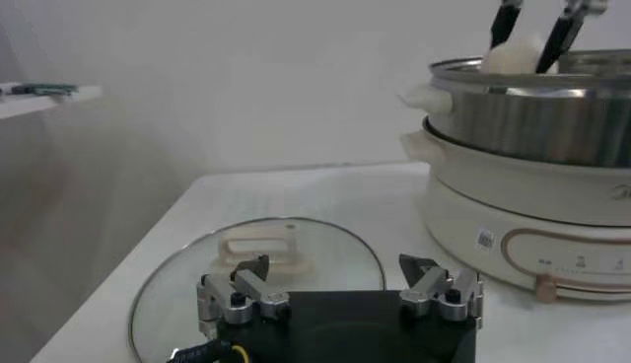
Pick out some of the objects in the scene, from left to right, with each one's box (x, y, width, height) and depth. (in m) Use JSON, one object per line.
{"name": "white shelf", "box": [0, 86, 102, 33], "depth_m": 0.405}
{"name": "green object", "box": [11, 83, 67, 13], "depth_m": 0.467}
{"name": "glass pot lid", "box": [129, 218, 257, 145], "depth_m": 0.375}
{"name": "white electric cooker", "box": [401, 51, 230, 251], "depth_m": 0.293}
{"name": "stainless steel steamer pot", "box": [405, 50, 226, 118], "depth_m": 0.250}

